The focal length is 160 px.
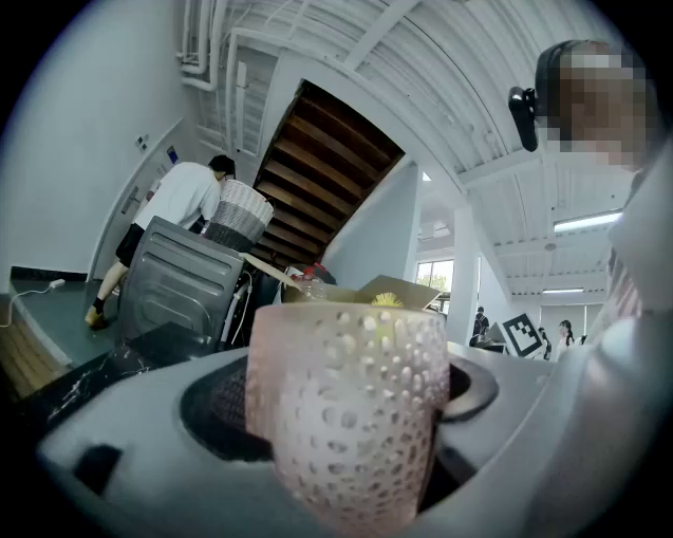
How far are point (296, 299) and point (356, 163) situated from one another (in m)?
1.660

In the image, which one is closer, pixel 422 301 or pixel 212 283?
pixel 212 283

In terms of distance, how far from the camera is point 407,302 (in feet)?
2.853

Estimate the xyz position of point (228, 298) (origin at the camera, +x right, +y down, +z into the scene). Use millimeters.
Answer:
(-467, 129, 614)

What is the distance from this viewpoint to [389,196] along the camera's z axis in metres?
1.640

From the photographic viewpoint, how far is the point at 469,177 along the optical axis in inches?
51.73

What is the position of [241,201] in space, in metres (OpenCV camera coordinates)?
(-0.569, -0.402, 0.831)

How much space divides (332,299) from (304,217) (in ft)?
4.795

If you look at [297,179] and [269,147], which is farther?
[297,179]

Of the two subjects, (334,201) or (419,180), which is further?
(334,201)

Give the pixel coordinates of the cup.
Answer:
(353,406)

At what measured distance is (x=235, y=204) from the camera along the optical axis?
2.664 feet

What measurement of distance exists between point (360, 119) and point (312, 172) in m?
0.794

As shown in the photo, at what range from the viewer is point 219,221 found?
0.792m

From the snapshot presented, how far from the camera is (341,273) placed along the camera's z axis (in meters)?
1.917

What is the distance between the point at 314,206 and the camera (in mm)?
2049

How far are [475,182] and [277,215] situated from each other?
2482mm

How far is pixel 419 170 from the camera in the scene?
1377 millimetres
